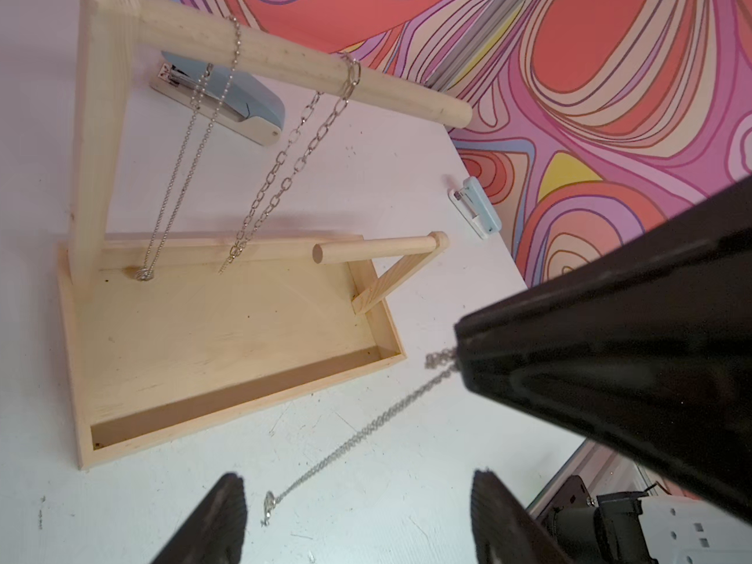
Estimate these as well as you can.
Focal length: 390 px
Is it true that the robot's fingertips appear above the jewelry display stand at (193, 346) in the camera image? No.
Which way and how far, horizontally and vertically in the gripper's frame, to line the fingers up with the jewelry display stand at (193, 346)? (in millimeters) Left: 144 millimeters, down: 122 millimeters.
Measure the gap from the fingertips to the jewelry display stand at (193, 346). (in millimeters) 290 millimeters.
